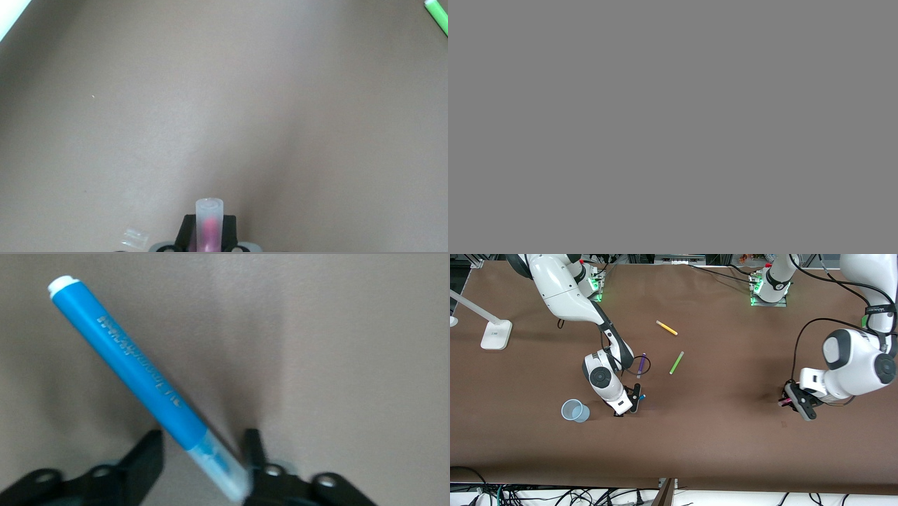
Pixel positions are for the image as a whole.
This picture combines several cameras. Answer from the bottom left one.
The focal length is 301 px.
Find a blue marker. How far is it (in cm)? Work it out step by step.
Pixel: (142, 377)
Endpoints: (138, 398), (163, 376)
Span in pixels = √((163 − 138)² + (398 − 376)²) = 33 px
Real span ≈ 1.4 cm
Distance from the camera = focal length × real span ÷ span in pixels = 301 × 1.4 ÷ 33 = 12.8 cm
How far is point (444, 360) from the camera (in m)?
0.153
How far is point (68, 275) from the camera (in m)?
0.135
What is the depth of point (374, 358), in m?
0.150
